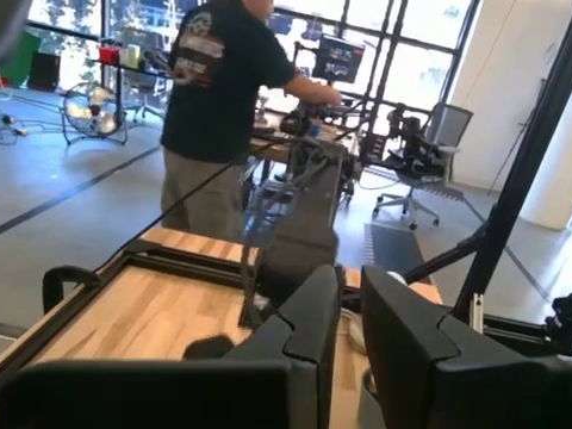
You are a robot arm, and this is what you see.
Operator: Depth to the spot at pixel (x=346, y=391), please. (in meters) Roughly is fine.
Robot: 0.62 m
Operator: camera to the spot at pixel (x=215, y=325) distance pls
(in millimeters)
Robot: 721 mm
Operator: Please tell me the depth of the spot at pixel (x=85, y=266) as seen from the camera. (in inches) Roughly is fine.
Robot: 91 in
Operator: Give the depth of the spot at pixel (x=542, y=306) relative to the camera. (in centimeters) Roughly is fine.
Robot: 262 cm
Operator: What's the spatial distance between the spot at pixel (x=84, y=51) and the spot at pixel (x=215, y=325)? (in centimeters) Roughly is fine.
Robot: 499 cm
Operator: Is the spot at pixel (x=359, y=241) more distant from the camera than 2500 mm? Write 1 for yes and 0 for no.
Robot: 1
